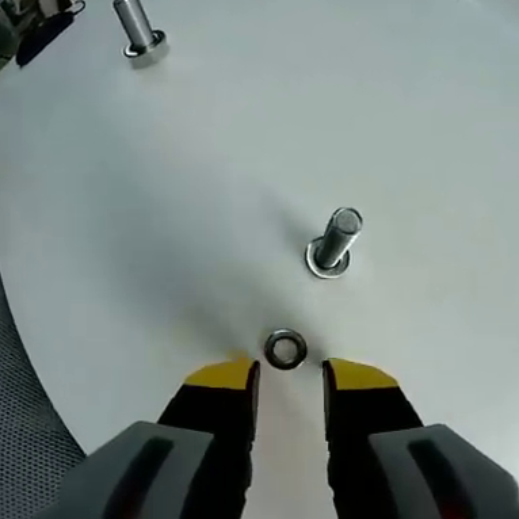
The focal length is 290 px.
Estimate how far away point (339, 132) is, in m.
0.157
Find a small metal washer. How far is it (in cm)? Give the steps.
Pixel: (283, 334)
Edge pixels: (264, 348), (306, 348)
Size in the image = 306 - 264 = 42 px
True size ≈ 1.9 cm
Depth = focal length * true size / size in the image = 290 * 1.9 / 42 = 13.1 cm
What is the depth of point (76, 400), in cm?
11.8
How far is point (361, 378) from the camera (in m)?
0.087
